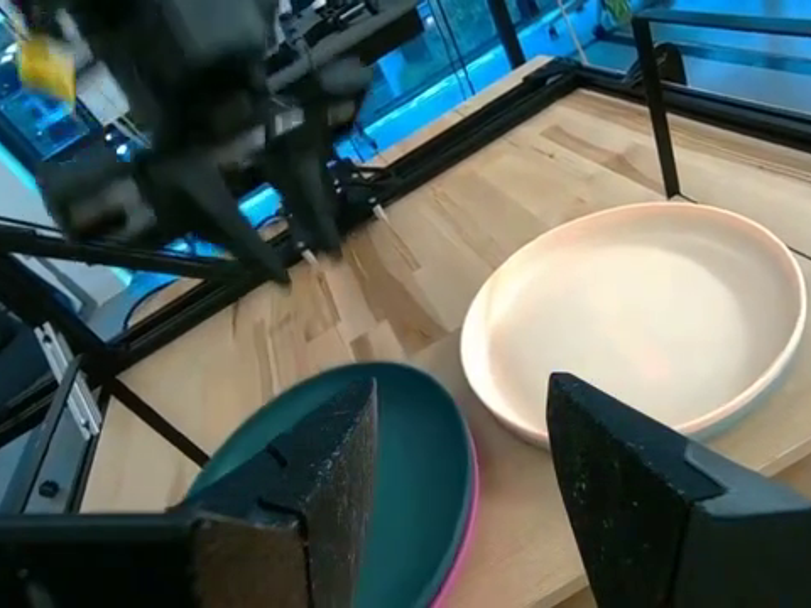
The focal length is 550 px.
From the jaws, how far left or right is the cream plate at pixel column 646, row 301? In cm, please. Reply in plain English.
Estimate: 13.7 cm to the right.

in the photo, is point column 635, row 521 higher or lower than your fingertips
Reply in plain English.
In the photo, point column 635, row 521 appears lower than the fingertips.

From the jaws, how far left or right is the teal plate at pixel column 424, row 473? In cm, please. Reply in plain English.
Estimate: 0.4 cm to the left.

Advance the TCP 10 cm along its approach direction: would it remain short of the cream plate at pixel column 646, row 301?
Yes

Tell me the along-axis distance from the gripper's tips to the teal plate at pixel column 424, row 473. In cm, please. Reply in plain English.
About 16.2 cm, forward only.

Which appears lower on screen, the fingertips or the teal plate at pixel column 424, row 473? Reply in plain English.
In the picture, the teal plate at pixel column 424, row 473 appears lower than the fingertips.

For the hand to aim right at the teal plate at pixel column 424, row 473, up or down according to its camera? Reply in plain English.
Looks like down.

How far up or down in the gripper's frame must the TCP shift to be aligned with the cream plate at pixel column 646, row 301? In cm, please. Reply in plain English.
Go 6.3 cm down.

